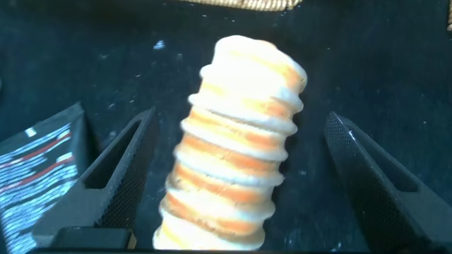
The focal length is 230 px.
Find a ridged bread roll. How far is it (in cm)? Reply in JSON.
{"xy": [236, 144], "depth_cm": 11.3}
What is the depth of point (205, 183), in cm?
11.7
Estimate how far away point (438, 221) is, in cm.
6.8
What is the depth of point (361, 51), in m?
0.141
